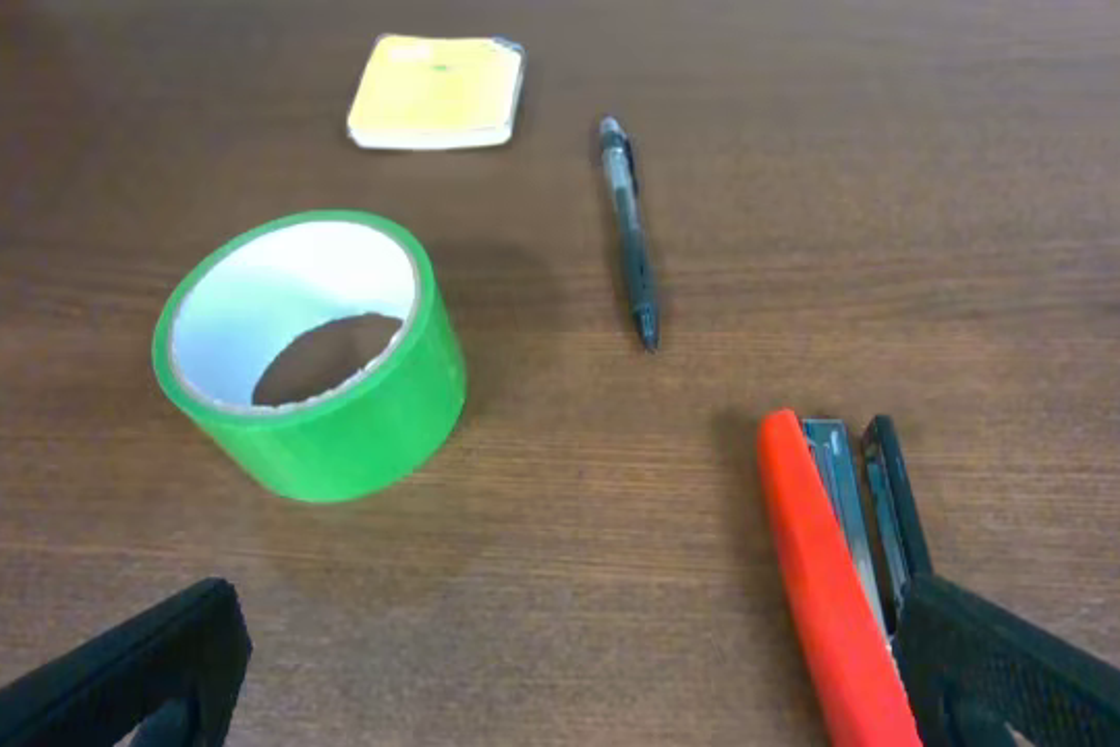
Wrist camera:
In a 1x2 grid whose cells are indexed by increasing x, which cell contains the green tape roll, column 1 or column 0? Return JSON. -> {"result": "column 0"}
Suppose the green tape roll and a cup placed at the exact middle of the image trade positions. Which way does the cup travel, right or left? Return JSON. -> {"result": "left"}
